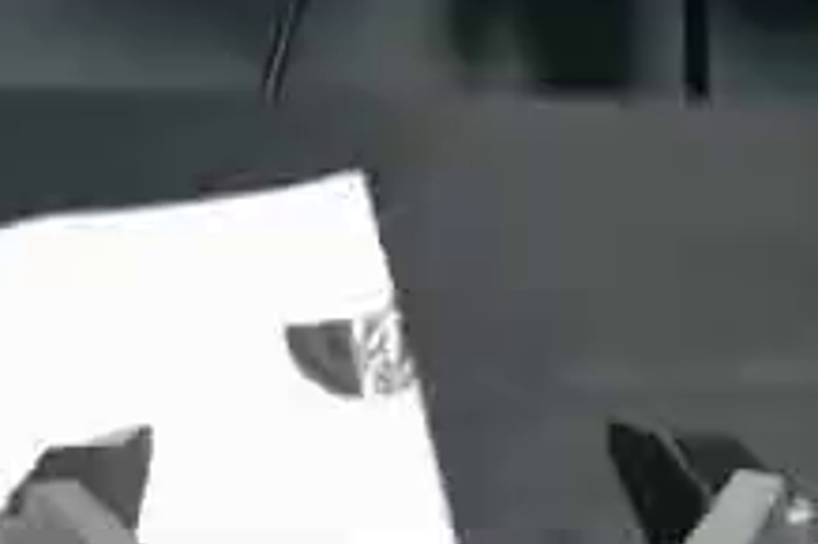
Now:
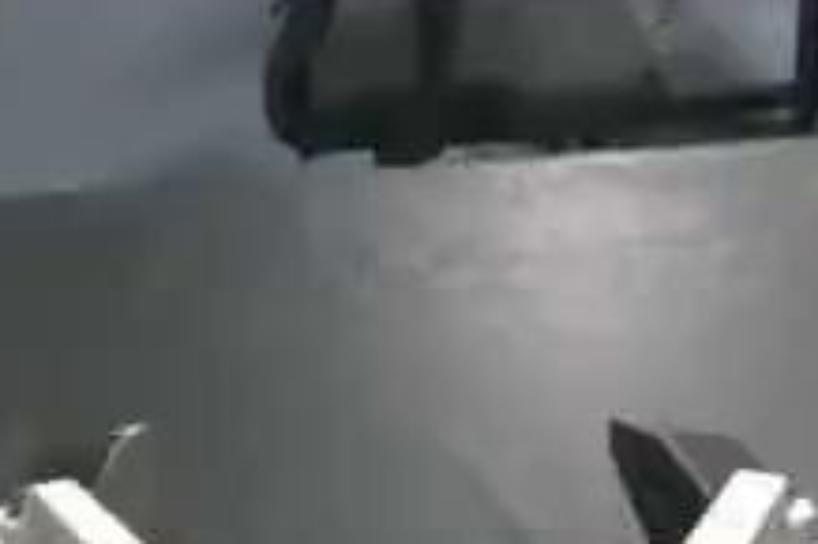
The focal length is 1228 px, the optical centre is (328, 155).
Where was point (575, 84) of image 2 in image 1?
out of view
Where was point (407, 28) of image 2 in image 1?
out of view
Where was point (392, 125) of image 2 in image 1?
out of view
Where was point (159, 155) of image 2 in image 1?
out of view
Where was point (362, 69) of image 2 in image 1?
out of view
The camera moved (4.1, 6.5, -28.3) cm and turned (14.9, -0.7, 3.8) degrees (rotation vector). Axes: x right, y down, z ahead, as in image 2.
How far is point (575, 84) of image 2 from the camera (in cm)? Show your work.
Same point in image 1: out of view, so can't triangulate
Depth by eye ≈ 161.3 cm
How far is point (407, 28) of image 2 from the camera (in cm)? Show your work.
Same point in image 1: out of view, so can't triangulate
Depth by eye ≈ 163.7 cm
